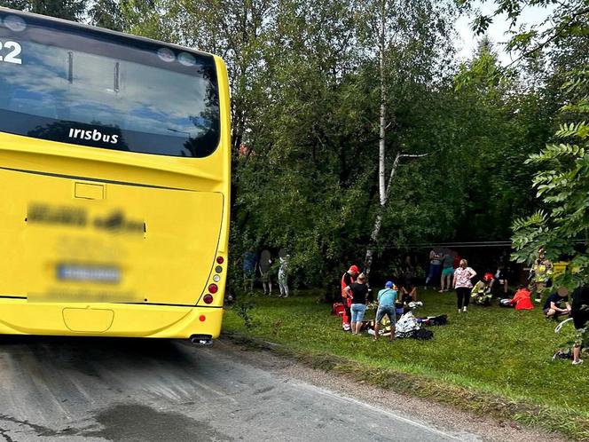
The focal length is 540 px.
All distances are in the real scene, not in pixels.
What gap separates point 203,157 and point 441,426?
4225mm

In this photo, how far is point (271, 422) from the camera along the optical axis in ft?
17.7

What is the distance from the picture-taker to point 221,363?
8055mm

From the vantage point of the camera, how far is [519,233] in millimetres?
4824

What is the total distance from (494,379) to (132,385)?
17.4 feet

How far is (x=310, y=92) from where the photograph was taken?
16.1m

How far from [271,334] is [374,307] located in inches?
211

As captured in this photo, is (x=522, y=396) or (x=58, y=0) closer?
(x=522, y=396)

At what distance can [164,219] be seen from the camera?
6.75 metres

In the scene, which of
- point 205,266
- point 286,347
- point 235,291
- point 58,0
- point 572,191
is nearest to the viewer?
point 572,191

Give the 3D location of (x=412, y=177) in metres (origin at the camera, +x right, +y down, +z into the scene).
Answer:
(3.60, -1.34, 16.64)

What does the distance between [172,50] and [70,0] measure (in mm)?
28151

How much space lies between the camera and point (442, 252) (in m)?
22.8

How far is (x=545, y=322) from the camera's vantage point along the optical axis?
44.4ft

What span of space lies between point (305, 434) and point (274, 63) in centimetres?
1364

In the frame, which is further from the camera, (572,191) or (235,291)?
(235,291)

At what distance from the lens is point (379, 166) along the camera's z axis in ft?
57.3

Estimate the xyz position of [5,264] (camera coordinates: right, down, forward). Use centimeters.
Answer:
(-319, 48, 602)

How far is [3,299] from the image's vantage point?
5965 millimetres

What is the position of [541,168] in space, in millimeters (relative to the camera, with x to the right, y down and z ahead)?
(8894, -1900, 19578)

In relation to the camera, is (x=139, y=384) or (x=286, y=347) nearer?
(x=139, y=384)

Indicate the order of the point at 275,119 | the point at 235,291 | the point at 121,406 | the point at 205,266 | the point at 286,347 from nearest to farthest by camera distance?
the point at 121,406 → the point at 205,266 → the point at 286,347 → the point at 235,291 → the point at 275,119

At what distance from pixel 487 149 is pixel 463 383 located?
53.4ft
